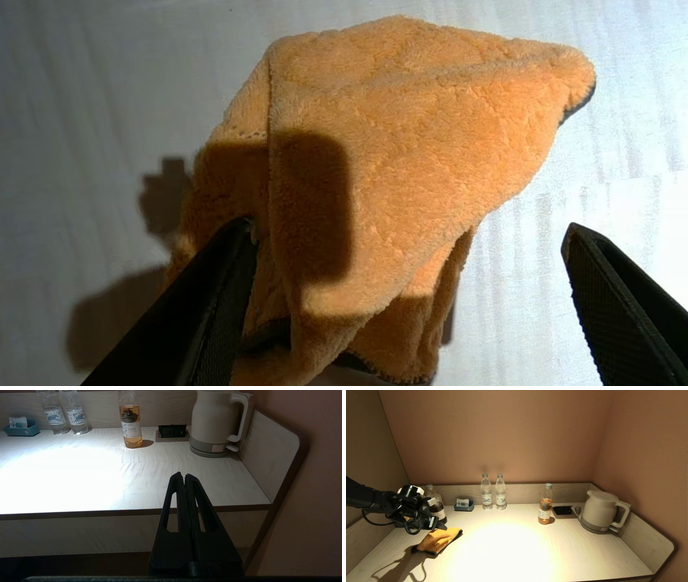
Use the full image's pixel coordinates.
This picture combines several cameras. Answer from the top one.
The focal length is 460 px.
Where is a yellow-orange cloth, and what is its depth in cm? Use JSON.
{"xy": [403, 174], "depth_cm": 14.1}
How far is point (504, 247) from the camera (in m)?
0.225
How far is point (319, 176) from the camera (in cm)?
14.1
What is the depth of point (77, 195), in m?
0.203
